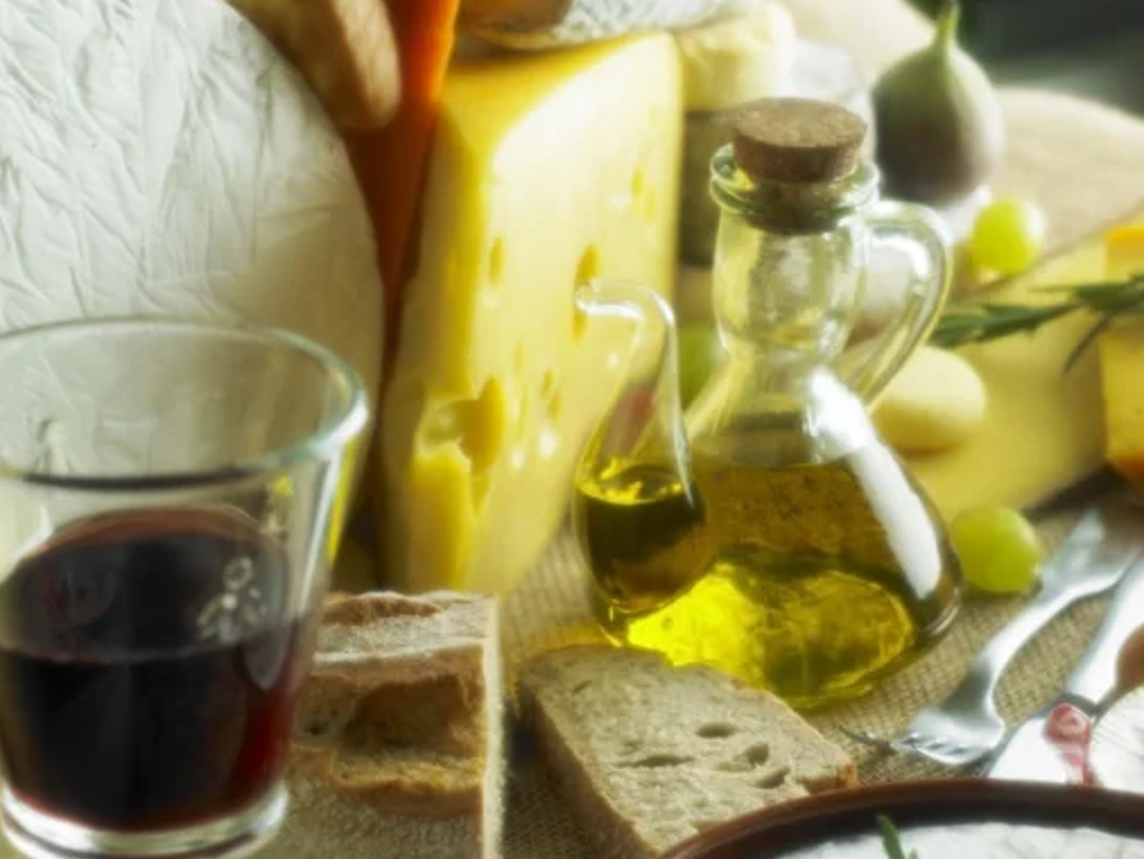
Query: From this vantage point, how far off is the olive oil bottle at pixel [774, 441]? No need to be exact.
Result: It's 87 centimeters away.
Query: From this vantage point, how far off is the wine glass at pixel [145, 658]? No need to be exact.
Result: It's 68 centimeters away.
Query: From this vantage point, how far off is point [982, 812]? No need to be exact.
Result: It's 68 centimeters away.
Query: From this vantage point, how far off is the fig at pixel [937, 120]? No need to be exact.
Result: It's 112 centimeters away.
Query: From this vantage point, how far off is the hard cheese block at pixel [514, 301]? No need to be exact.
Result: It's 91 centimeters away.
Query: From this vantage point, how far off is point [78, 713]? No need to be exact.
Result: It's 69 centimeters away.
